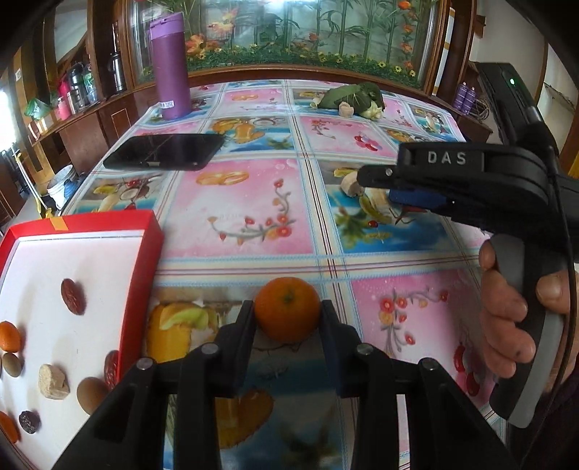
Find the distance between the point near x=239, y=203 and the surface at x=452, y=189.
About 16.2 cm
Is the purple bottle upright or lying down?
The purple bottle is standing upright.
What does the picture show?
A black two-fingered gripper is at a small orange fruit on a table with a colourful floral pattern, with a red-rimmed tray on the left and hands holding a black tool on the right.
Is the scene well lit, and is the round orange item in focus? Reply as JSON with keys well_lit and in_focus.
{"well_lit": true, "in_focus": true}
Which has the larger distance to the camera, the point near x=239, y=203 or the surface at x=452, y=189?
The point near x=239, y=203
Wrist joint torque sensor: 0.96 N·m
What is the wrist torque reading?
0.96 N·m
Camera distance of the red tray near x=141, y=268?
About 11.9 cm
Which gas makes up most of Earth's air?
Nitrogen
